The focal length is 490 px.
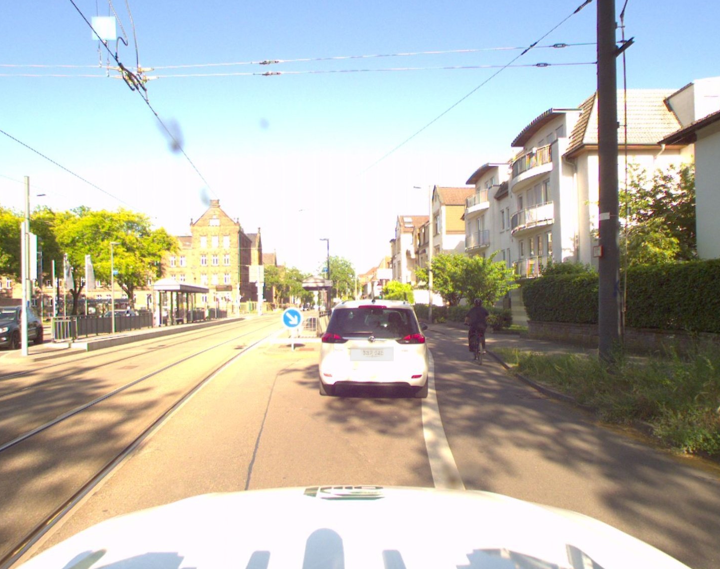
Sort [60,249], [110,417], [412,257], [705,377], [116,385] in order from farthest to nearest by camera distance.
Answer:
[412,257] > [60,249] > [116,385] > [110,417] > [705,377]

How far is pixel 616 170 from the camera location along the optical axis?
8811 mm

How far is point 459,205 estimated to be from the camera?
165 ft

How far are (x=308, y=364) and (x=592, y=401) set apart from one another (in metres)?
6.93

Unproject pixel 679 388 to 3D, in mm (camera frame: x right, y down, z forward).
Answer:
(3789, 1233, 5955)

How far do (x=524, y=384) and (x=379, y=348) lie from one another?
3684mm

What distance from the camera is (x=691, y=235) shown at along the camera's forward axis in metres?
20.3

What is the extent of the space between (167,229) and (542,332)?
4897 cm

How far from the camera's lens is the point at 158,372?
11.4 m

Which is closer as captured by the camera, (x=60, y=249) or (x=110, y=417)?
(x=110, y=417)

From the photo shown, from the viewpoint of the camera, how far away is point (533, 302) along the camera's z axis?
18.6 meters

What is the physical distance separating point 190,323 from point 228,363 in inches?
947

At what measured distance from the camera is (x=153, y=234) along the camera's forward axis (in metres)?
58.4

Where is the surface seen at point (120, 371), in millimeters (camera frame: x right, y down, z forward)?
(-5840, 2097, 11582)

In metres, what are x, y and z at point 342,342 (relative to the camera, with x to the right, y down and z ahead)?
(-0.29, 0.93, 7.86)

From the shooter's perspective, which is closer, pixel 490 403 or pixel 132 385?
pixel 490 403

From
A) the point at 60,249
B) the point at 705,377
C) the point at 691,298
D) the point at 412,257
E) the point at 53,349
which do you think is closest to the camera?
the point at 705,377

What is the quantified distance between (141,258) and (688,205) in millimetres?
50179

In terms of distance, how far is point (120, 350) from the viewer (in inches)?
695

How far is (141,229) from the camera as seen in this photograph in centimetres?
5642

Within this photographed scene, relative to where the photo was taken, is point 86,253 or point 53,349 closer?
point 53,349

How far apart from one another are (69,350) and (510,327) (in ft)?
66.9

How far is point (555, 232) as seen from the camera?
85.0ft
